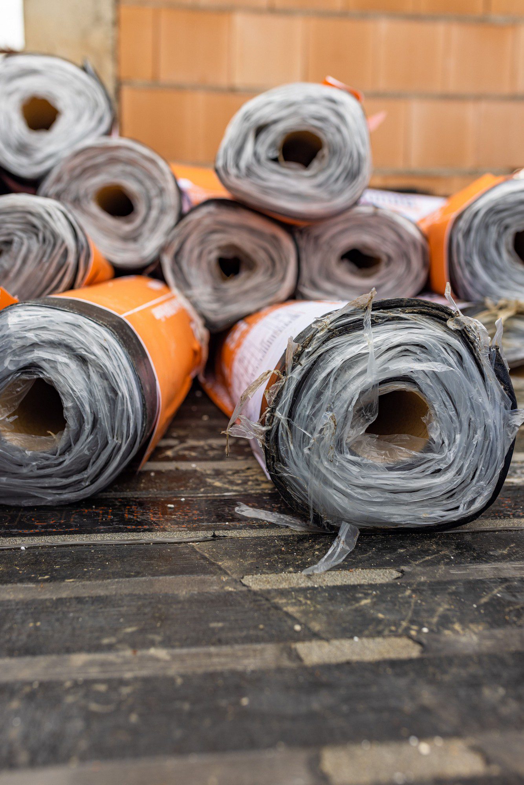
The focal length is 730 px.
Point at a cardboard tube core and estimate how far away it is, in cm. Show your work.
Location: (400, 417)
Opposite edges: (366, 428), (428, 410)
Size in pixels = √((428 - 366)² + (428 - 410)²) = 65 px
Real size ≈ 5.9 cm
Distance from the camera = focal length · real size / size in pixels = 730 · 5.9 / 65 = 66.3 cm
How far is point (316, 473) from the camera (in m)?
0.600
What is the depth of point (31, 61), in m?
0.959
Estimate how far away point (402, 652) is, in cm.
49.6
